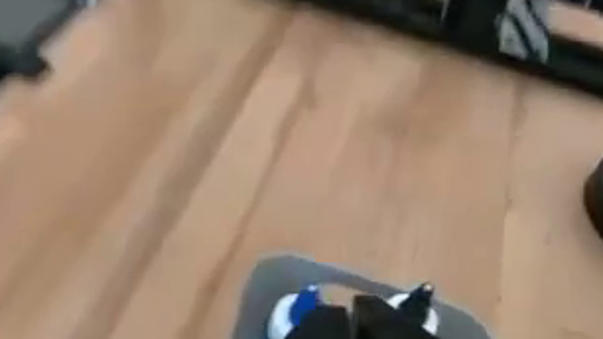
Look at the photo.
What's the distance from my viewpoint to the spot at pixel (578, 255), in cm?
Seen from the camera, the spot at pixel (578, 255) lies at a depth of 50.0 cm.

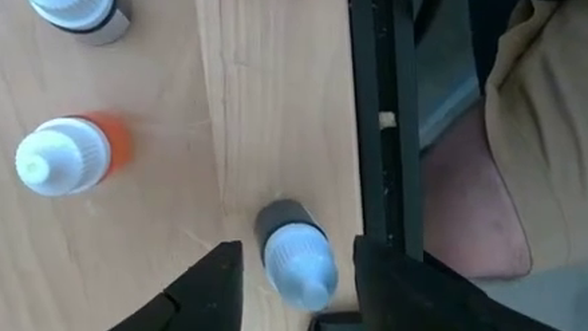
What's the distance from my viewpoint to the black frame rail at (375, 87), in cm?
Seen from the camera, the black frame rail at (375, 87) lies at a depth of 13.2 cm.

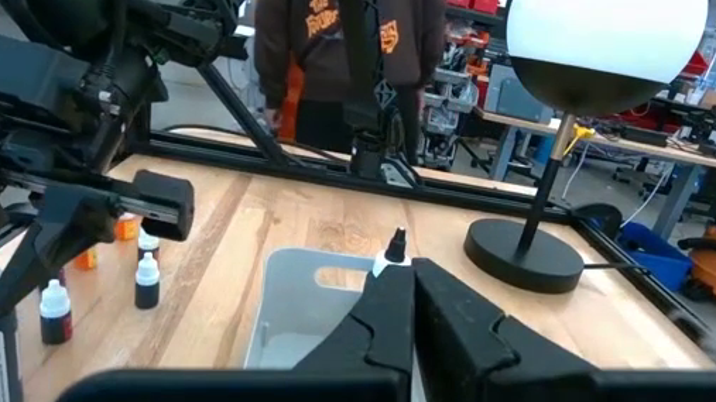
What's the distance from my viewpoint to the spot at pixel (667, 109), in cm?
Seen from the camera, the spot at pixel (667, 109) lies at a depth of 366.6 cm.

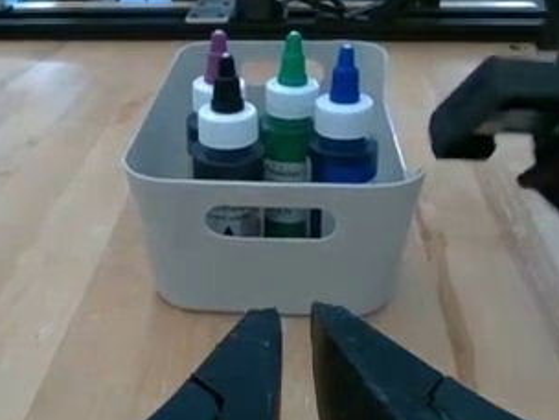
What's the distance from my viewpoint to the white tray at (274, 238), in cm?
Seen from the camera, the white tray at (274, 238) lies at a depth of 26.8 cm.

